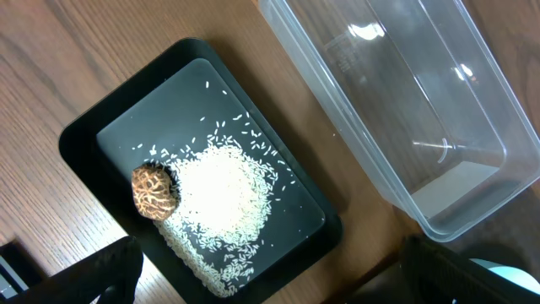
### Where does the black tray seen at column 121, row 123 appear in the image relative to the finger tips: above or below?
above

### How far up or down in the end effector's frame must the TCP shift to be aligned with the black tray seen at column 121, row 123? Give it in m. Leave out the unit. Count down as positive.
0.035

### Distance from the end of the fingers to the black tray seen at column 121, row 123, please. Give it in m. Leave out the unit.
0.285

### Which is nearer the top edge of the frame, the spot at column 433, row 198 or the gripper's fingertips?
the spot at column 433, row 198

